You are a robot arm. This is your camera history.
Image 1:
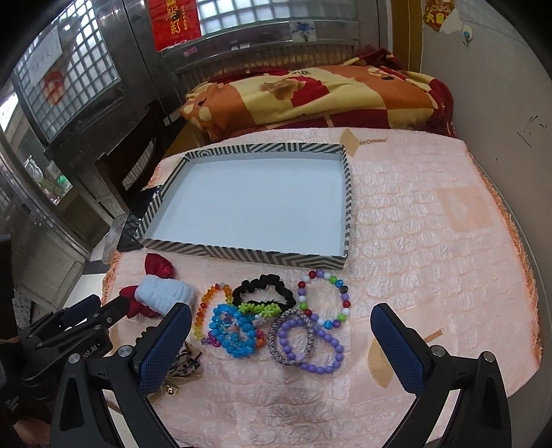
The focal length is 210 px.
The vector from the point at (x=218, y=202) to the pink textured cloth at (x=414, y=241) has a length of 31.3 cm.
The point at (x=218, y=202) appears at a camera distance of 34.5 cm.
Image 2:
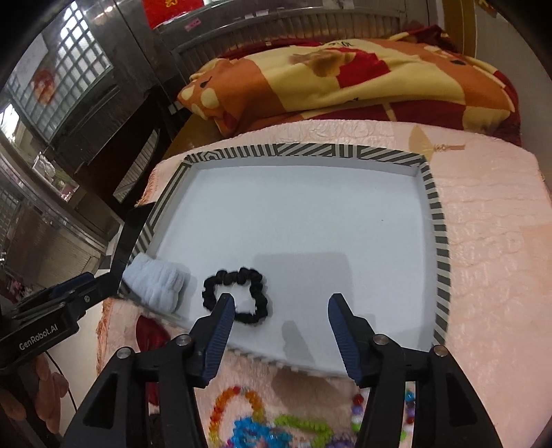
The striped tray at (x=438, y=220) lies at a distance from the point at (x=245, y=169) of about 24.2 cm.
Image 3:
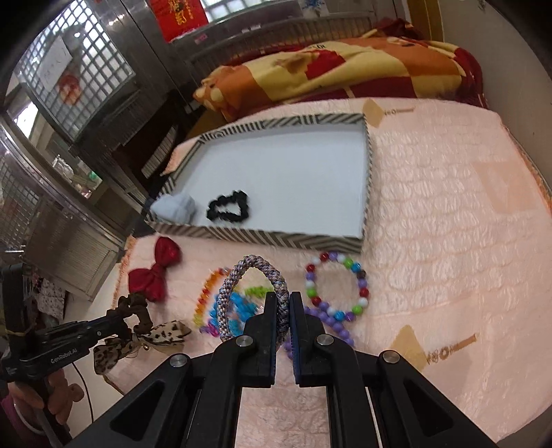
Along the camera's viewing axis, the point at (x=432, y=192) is 20.8 cm out.
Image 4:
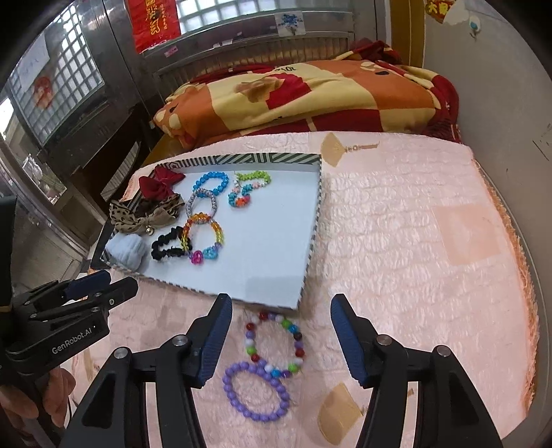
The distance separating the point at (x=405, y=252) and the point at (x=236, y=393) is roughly 25.3 cm.
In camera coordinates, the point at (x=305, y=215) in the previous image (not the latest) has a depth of 24.6 cm.
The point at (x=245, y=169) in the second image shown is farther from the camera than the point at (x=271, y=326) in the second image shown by 10.1 cm.
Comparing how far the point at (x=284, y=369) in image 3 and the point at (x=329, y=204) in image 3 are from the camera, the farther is the point at (x=329, y=204) in image 3.
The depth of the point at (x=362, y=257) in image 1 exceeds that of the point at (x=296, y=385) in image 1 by 6.7 cm.
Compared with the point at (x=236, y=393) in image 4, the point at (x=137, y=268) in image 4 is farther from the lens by 9.5 cm.
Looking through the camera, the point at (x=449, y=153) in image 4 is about 28.6 cm away.
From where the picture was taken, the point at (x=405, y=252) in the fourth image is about 23.0 cm away.
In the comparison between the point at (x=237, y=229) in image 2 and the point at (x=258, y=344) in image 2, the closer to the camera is the point at (x=258, y=344) in image 2.
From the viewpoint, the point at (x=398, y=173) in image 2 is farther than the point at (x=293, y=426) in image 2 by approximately 8.7 cm.
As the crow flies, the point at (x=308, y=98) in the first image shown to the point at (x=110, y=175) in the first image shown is 48.8 cm.
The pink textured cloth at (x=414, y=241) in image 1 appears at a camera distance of 25.6 cm.
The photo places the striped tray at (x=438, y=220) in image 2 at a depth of 15.3 cm.
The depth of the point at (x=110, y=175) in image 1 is 37.6 cm.
